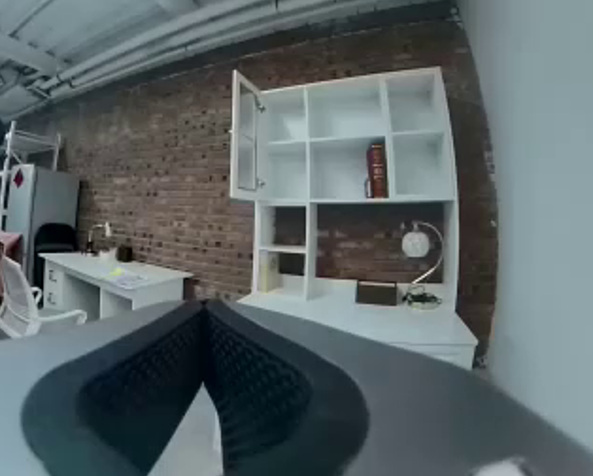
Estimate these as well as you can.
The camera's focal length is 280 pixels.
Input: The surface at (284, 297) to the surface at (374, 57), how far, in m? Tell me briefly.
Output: Roughly 1.53 meters.
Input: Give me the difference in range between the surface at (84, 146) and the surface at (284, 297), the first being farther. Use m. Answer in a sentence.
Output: The surface at (84, 146) is farther by 0.81 meters.
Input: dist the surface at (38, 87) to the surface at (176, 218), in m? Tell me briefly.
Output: 2.44 meters
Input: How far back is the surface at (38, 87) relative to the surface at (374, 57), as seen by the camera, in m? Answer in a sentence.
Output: The surface at (38, 87) is farther by 0.43 meters.
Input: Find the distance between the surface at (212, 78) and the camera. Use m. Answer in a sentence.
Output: It's 1.92 meters away.
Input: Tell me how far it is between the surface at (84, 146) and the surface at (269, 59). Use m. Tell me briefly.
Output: About 2.22 meters, straight-line.
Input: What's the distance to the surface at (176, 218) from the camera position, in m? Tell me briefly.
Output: 2.09 meters, roughly.
